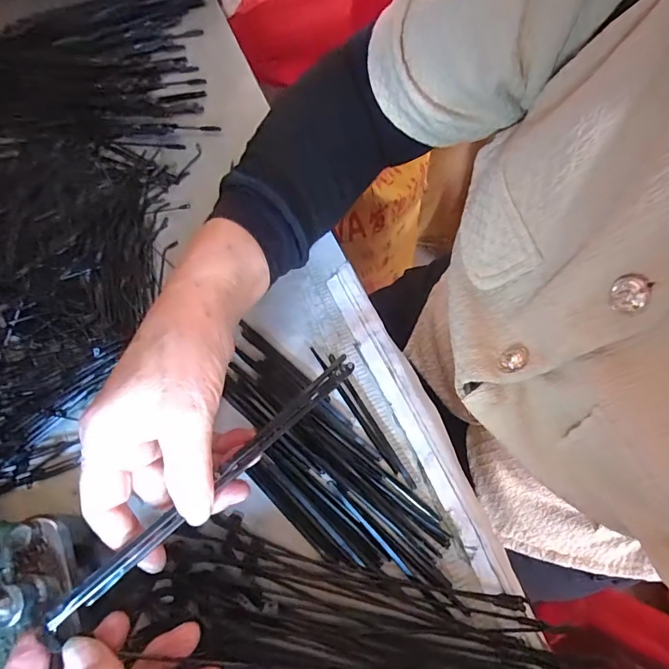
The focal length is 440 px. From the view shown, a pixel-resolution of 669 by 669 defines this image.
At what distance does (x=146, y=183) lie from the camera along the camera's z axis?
1.194ft

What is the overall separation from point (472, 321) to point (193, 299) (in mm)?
167

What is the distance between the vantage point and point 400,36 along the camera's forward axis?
0.269 metres

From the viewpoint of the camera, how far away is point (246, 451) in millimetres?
235

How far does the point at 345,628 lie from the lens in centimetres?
22.5

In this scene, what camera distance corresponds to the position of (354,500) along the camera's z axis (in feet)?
0.835

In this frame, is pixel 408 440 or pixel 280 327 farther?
pixel 280 327

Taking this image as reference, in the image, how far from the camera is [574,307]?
0.214m

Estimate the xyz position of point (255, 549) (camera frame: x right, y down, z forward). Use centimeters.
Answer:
(-4.5, 12.4, 24.8)

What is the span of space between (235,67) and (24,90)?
180 millimetres

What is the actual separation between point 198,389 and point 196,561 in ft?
0.370

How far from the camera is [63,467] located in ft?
0.922

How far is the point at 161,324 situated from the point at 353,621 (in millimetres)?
182

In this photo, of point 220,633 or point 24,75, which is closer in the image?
point 220,633

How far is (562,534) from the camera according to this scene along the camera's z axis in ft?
1.058

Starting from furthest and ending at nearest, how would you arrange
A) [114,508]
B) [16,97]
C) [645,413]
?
[16,97] > [114,508] > [645,413]

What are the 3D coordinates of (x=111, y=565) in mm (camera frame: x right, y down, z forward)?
(-103, 108, 205)

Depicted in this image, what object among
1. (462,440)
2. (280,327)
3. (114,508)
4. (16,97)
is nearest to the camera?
(114,508)

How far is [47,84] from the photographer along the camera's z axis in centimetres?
40.4

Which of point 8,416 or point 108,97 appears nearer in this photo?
point 8,416

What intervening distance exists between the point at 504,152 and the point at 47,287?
0.301 metres

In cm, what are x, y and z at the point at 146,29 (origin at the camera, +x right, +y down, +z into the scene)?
(-16.7, -27.1, 42.8)

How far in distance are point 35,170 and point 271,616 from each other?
367 mm
